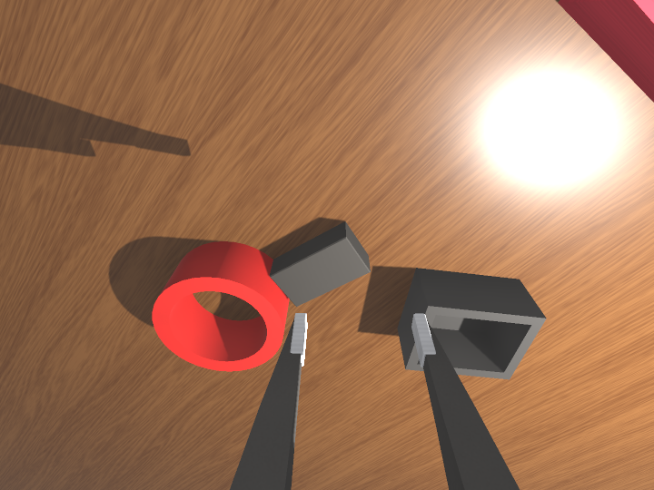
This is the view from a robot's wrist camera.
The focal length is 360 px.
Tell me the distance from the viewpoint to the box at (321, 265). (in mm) approximately 279 millimetres
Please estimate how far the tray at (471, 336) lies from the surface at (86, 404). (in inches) approximately 17.0 inches
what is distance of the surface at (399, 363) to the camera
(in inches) approximately 14.7 inches
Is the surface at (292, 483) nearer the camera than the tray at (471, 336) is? nope
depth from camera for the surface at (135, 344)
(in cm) approximately 36.7 centimetres
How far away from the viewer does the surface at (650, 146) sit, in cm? approximately 25.0 centimetres
